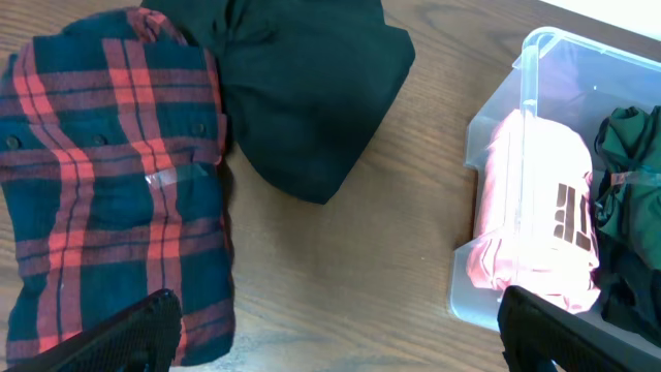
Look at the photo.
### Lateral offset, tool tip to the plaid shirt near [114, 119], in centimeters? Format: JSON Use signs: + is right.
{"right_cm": -17.6}

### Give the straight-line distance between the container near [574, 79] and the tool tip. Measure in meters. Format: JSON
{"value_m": 0.350}

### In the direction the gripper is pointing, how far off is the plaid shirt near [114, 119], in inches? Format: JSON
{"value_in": 7.6}

